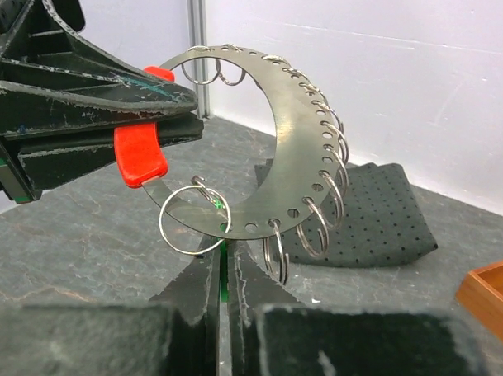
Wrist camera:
Input: How much do the fingers need to go left or right to get in line with the crescent metal plate at <295, 157>? Round it.
Output: right 1 inch
Input: Must the jaws be moved left so they line up with the red key at <139, 157>? Reply YES or NO.
Output: YES
